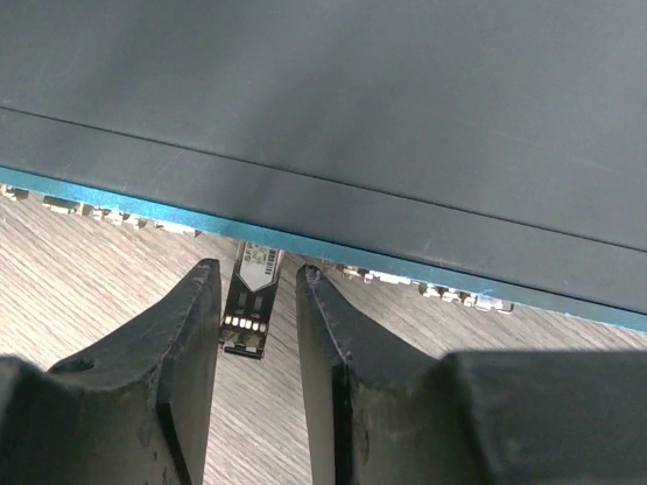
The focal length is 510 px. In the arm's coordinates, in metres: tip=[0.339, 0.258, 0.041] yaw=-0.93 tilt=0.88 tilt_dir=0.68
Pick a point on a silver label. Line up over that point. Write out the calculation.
Silver label: pixel (258, 265)
Where the gripper would land: (255, 272)
Offset right in the picture ≈ 0.001 m
Offset up in the picture ≈ 0.003 m
Picture right, in the arm's axes = (cos(yaw), sin(yaw)) = (cos(-0.93), sin(-0.93)) = (0.598, -0.802)
Picture up, in the arm's axes = (-sin(yaw), cos(yaw)) = (0.802, 0.598)
Move = offset right × picture right + offset up × picture up = 0.001 × (0.598, -0.802) + 0.003 × (0.802, 0.598) = (0.003, 0.001) m
Target = tip + move = (0.339, 0.258) + (0.003, 0.001) = (0.342, 0.259) m
Length of the move = √(0.003² + 0.001²) = 0.003 m
Lined up to begin with (within 0.02 m)? 0.003 < 0.02, so yes
